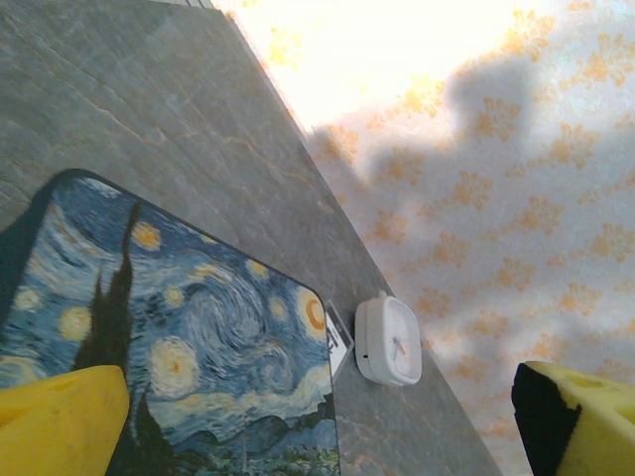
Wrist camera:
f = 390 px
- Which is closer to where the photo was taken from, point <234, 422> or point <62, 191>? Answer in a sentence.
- In the comparison between point <234, 422> and point <62, 191>, the closer to the camera is point <62, 191>.
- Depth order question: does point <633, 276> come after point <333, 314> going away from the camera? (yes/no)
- Yes.
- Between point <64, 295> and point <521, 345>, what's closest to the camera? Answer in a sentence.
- From the camera's viewpoint, the closer of point <64, 295> and point <521, 345> is point <64, 295>.
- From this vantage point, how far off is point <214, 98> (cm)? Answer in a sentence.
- The estimated depth of point <214, 98> from the camera is 39.2 centimeters.
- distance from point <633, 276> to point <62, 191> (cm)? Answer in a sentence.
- The distance separating point <633, 276> and point <62, 191> is roughly 63.7 centimeters.
